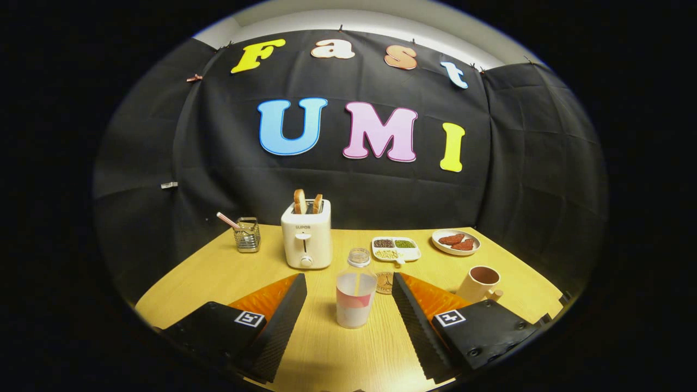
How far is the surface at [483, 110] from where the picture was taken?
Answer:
83.7 centimetres
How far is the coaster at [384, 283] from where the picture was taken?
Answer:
37.8 centimetres
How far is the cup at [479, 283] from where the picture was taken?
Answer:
23.3 centimetres
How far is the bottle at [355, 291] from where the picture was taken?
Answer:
20.8 centimetres
